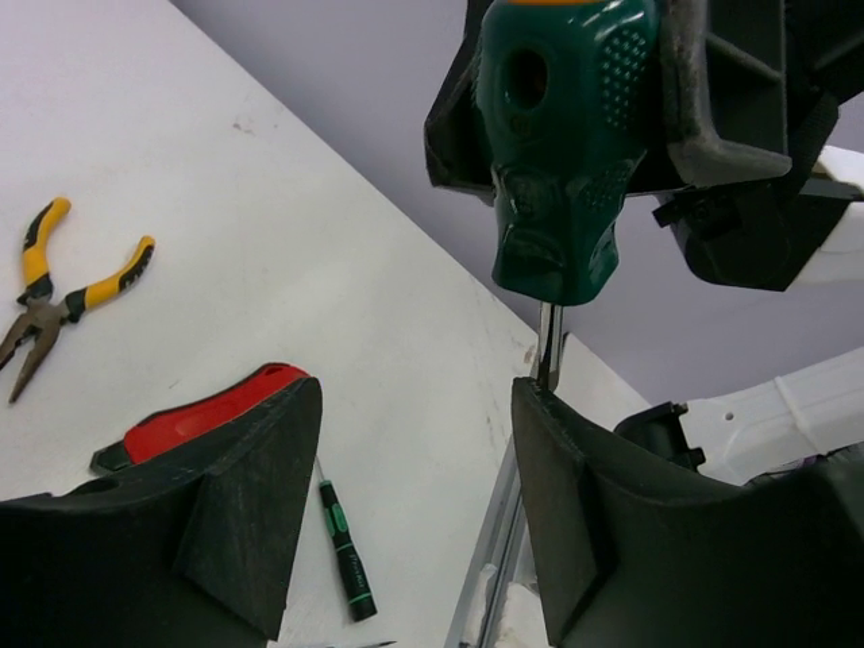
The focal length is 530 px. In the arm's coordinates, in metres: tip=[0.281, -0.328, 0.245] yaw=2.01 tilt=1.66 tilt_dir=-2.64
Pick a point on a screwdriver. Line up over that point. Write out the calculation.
Screwdriver: at (355, 583)
Going straight down, the gripper lands at: (174, 620)
Offset right in the image ≈ 0.106 m
Offset up in the image ≈ 0.039 m
Image right, in the arm's axes = (cos(yaw), sin(yaw)) = (cos(2.01), sin(2.01)) = (-0.425, 0.905)
Image up, in the arm's axes = (-sin(yaw), cos(yaw)) = (-0.905, -0.425)
Move = offset right * image right + offset up * image up = 0.106 * (-0.425, 0.905) + 0.039 * (-0.905, -0.425) = (-0.080, 0.079) m
Target = tip + move = (0.281, -0.328) + (-0.080, 0.079) = (0.201, -0.249) m
Length of the move = sqrt((-0.080)^2 + 0.079^2) = 0.112 m
Lined up already (within 0.02 m)? 0.112 >= 0.02, so no
